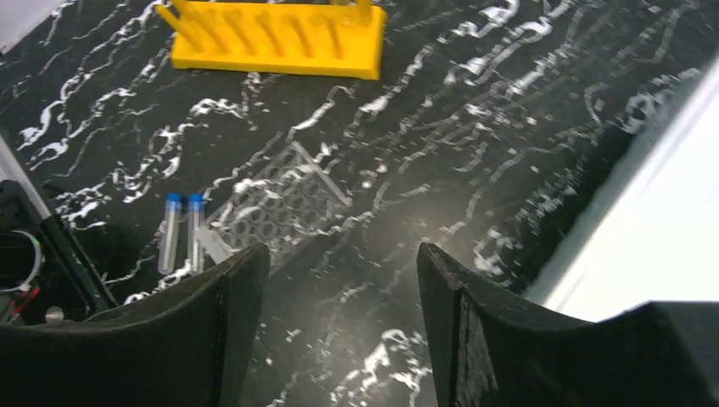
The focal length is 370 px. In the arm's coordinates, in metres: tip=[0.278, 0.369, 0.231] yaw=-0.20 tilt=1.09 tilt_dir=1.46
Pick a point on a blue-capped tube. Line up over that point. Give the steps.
Blue-capped tube: pixel (173, 203)
Spot straight below the gripper: (384, 270)
Error right in the picture ≈ -0.221 m
Error up in the picture ≈ 0.072 m
Picture right, in the arm's axes = (cos(yaw), sin(yaw)) = (cos(-0.20), sin(-0.20)) = (0.980, -0.199)
Picture up, in the arm's axes = (-sin(yaw), cos(yaw)) = (0.199, 0.980)
Move = error right × picture right + error up × picture up = -0.221 × (0.980, -0.199) + 0.072 × (0.199, 0.980) = (-0.202, 0.115) m
Goal = tip + move = (0.278, 0.369) + (-0.202, 0.115) = (0.076, 0.484) m
Distance to move = √((-0.202)² + 0.115²) = 0.232 m
Already lined up (within 0.02 m)? 0.232 ≥ 0.02, so no
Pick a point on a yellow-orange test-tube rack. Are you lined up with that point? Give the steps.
Yellow-orange test-tube rack: pixel (283, 38)
Spot straight below the gripper: (384, 270)
Error right in the picture ≈ -0.099 m
Error up in the picture ≈ 0.240 m
Picture right, in the arm's axes = (cos(yaw), sin(yaw)) = (cos(-0.20), sin(-0.20)) = (0.980, -0.199)
Picture up, in the arm's axes = (-sin(yaw), cos(yaw)) = (0.199, 0.980)
Move = error right × picture right + error up × picture up = -0.099 × (0.980, -0.199) + 0.240 × (0.199, 0.980) = (-0.049, 0.255) m
Goal = tip + move = (0.278, 0.369) + (-0.049, 0.255) = (0.229, 0.624) m
Distance to move = √((-0.049)² + 0.255²) = 0.260 m
Lined up (within 0.02 m)? 0.260 ≥ 0.02, so no
